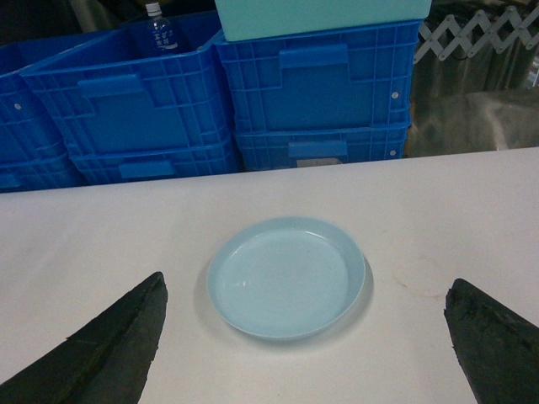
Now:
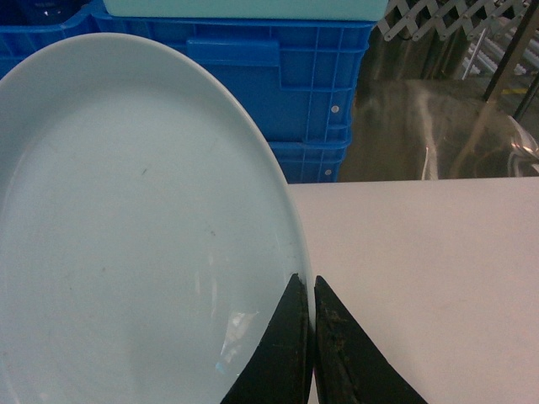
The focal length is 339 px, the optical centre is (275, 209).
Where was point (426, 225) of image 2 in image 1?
[486, 183]
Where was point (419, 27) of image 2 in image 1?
[473, 44]
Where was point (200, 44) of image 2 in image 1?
[289, 53]
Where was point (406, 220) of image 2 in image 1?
[467, 180]
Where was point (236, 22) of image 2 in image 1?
[315, 33]
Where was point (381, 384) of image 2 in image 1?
on the gripper
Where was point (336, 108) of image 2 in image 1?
[396, 95]
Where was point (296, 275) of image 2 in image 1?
on the gripper
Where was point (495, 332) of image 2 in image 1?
out of view
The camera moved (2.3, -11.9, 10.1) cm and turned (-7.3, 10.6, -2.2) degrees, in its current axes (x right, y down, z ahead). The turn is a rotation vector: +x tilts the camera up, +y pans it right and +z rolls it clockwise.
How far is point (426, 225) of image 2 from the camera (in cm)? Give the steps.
In image 1: (486, 183)
Lens distortion: small
Without the rotation = (486, 183) rotated by (7.3, -10.6, 2.2) degrees = (411, 150)
Parallax in y = 150 - 225 = -75 px
Pixels from centre = 150 - 209 = -59 px
Depth = (focal length * move down - pixels from centre * move ahead) / parallax = (339 * (-11.9) - (-59) * 10.1) / (-75) = (-4034.1 - (-595.9)) / (-75) = -3438.2 / (-75) = 45.8 cm
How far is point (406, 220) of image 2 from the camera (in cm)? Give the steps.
In image 1: (467, 180)
Lens distortion: small
Without the rotation = (467, 180) rotated by (7.3, -10.6, 2.2) degrees = (395, 146)
Parallax in y = 146 - 220 = -74 px
Pixels from centre = 146 - 209 = -63 px
Depth = (focal length * move down - pixels from centre * move ahead) / parallax = (339 * (-11.9) - (-63) * 10.1) / (-74) = (-4034.1 - (-636.3)) / (-74) = -3397.8 / (-74) = 45.9 cm
